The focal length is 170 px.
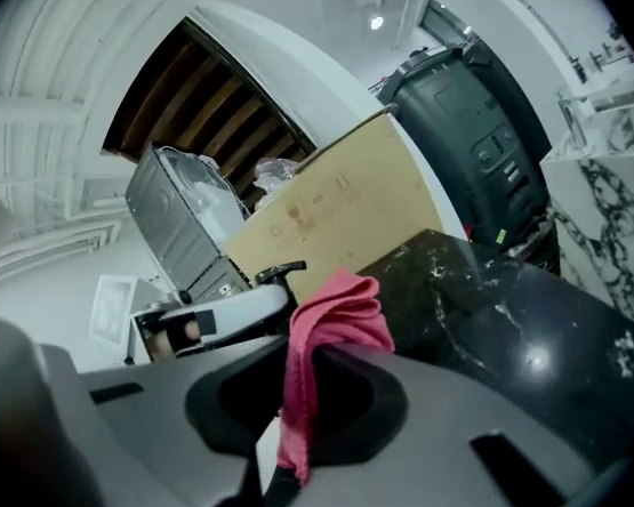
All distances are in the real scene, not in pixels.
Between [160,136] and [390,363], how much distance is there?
6.603 ft

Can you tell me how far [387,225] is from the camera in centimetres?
36.8

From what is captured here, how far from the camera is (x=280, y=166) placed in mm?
493

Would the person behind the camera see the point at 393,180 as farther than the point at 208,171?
No

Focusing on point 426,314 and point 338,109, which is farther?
point 338,109

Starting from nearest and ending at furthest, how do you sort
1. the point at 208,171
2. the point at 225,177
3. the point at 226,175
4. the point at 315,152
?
1. the point at 315,152
2. the point at 208,171
3. the point at 225,177
4. the point at 226,175

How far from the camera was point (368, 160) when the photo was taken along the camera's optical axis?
1.042 feet

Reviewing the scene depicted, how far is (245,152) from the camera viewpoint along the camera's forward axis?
1.579 meters

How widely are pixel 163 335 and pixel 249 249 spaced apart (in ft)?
1.085

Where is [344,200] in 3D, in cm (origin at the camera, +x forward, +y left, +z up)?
(34.9, -5.8, 11.0)

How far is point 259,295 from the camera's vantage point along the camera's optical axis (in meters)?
0.126

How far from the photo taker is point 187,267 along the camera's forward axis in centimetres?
79.6

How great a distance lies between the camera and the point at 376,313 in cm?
11.1

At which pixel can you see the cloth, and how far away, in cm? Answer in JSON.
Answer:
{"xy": [335, 306], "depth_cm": 10.8}

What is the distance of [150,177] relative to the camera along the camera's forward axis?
677mm

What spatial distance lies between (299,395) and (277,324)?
0.055 metres

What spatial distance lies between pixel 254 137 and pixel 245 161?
0.915ft

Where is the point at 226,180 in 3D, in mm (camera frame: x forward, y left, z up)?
(1115, 656, 538)
